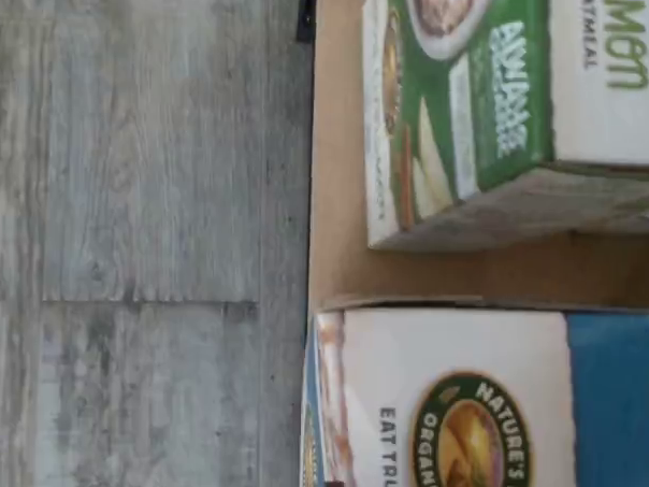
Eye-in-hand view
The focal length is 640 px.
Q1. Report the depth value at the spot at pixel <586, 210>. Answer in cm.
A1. 18.5 centimeters.

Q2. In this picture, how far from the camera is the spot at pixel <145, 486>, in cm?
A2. 39.2 centimeters.

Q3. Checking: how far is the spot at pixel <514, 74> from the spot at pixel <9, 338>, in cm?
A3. 35.5 centimeters.

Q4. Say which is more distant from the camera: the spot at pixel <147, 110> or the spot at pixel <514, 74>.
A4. The spot at pixel <147, 110>.

